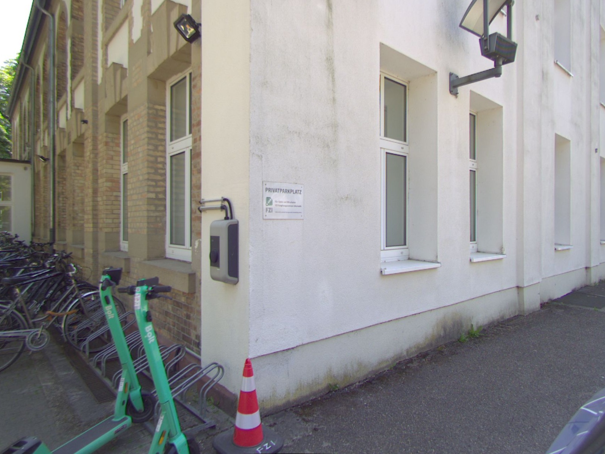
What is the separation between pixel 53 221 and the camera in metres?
10.4

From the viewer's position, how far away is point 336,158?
344 cm

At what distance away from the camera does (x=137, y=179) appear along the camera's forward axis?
504 cm

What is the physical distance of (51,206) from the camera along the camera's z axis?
1017 centimetres

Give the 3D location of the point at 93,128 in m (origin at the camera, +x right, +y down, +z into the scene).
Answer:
(-3.77, -1.70, 6.63)

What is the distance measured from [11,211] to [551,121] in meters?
17.1

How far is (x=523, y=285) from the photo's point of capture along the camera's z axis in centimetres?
632

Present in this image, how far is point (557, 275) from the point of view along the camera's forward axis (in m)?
7.75

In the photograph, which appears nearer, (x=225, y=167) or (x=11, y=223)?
(x=225, y=167)

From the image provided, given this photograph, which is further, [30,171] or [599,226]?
[30,171]

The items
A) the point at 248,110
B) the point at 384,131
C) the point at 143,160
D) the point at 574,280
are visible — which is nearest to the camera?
the point at 248,110

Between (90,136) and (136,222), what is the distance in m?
2.74

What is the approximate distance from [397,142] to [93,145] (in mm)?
5320

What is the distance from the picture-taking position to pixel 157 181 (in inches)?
191

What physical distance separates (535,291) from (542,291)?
413 millimetres

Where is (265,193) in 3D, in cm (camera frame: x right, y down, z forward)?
(-29, -24, 286)

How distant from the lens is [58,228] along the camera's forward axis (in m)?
10.1

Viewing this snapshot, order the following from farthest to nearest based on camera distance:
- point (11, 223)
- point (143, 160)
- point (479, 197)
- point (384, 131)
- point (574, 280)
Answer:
point (11, 223) > point (574, 280) > point (479, 197) > point (143, 160) > point (384, 131)

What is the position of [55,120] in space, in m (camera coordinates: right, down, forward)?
(-6.95, -2.89, 10.30)

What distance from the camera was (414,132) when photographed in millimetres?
4879

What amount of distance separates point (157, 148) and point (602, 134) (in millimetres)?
11455

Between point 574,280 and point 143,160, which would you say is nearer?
point 143,160

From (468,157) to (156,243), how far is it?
15.9 ft
